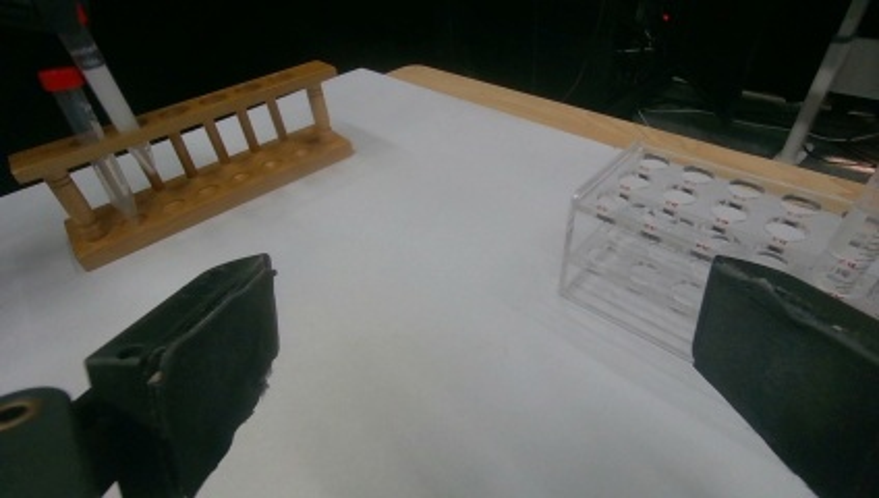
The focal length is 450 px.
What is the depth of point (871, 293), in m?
0.17
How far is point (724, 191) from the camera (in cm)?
23.2
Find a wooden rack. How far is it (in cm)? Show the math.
Location: (181, 202)
Edge pixels: (169, 108), (204, 219)
Apparent size = √((204 - 169)² + (219 - 108)²) = 116 px
Real size ≈ 9.0 cm
Depth = focal length × real size / apparent size = 450 × 9.0 / 116 = 34.9 cm
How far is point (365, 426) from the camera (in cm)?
22.4
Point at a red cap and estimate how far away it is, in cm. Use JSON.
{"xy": [59, 77], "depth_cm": 28.7}
